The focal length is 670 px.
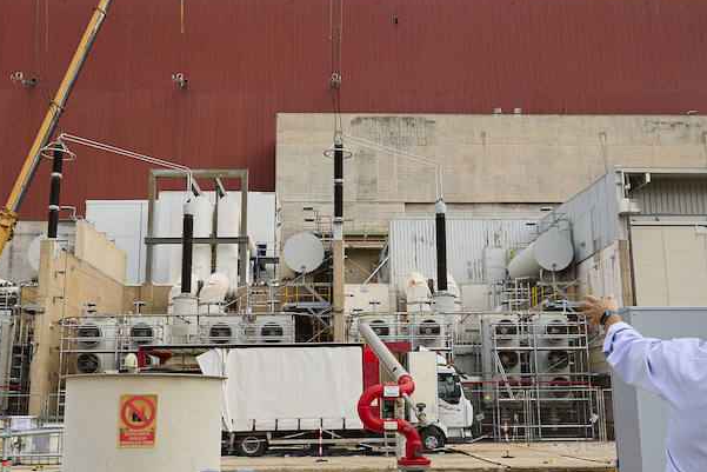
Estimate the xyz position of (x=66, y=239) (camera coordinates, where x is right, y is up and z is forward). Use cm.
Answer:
(-1527, -31, 3602)

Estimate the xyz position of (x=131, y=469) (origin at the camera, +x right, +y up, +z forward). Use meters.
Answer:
(-1.40, -1.48, 4.13)

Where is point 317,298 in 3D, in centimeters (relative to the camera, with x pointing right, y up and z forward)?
(-146, -261, 2709)

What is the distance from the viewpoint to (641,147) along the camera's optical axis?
118 feet

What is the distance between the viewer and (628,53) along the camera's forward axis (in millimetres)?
40060

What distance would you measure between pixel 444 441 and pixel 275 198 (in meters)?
20.2

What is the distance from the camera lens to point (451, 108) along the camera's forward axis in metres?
39.1

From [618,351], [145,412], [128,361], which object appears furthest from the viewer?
[128,361]

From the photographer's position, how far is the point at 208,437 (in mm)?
4512

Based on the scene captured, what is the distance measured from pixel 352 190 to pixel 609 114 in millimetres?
14983

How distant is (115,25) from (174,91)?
523cm

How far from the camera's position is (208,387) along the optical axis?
455 centimetres

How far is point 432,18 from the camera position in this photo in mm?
40808

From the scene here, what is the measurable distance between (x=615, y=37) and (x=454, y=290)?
20429 mm

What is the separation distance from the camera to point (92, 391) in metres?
4.31

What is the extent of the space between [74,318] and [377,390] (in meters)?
23.1

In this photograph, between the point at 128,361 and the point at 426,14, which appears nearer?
the point at 128,361

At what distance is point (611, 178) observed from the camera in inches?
936

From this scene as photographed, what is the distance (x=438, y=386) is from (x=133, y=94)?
28.4 metres

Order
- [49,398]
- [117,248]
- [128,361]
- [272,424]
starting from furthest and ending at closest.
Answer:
[117,248]
[49,398]
[272,424]
[128,361]

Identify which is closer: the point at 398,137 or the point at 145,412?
the point at 145,412

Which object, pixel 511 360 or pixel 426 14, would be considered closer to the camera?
pixel 511 360

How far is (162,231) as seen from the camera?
111ft
